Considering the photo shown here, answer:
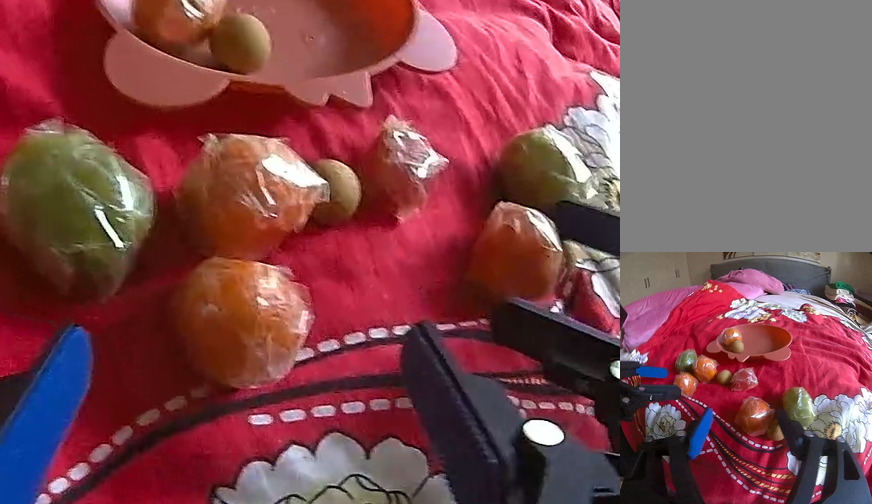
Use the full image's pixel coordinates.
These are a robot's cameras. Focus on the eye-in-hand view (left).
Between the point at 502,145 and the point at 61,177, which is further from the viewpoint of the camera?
the point at 502,145

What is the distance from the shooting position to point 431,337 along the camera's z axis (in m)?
0.105

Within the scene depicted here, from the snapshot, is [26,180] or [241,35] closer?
[26,180]

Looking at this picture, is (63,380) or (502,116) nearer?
(63,380)

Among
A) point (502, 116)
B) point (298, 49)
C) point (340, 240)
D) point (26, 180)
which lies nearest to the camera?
point (26, 180)

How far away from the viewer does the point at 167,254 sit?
6.03 inches

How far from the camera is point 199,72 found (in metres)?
0.170

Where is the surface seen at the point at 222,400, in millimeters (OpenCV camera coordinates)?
(-24, 43, 139)

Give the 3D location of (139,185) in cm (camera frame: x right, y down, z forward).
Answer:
(-4.8, -1.9, 13.6)

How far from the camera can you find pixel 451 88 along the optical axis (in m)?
0.232

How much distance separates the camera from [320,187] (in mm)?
155

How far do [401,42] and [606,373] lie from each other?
6.46 inches

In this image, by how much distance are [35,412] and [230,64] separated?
15.9cm

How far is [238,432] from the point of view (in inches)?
5.34

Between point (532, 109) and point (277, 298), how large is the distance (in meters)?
0.202

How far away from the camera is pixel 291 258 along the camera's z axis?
0.557 feet

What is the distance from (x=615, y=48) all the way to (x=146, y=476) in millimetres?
476

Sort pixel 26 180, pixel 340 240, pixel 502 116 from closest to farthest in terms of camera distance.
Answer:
pixel 26 180 → pixel 340 240 → pixel 502 116

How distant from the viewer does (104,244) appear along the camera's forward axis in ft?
0.408

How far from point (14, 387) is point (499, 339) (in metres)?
0.140

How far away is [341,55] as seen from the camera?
225 millimetres

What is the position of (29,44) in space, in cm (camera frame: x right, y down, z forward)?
(-11.2, -8.3, 16.7)
